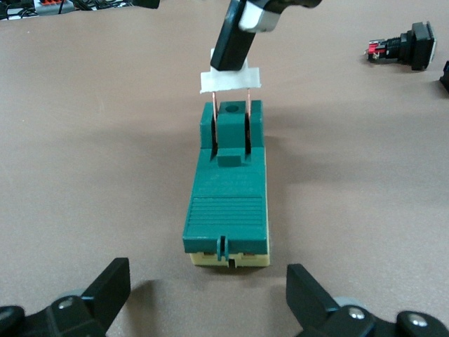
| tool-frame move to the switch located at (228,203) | Right by 0.01 m, up by 0.05 m and back by 0.01 m. |
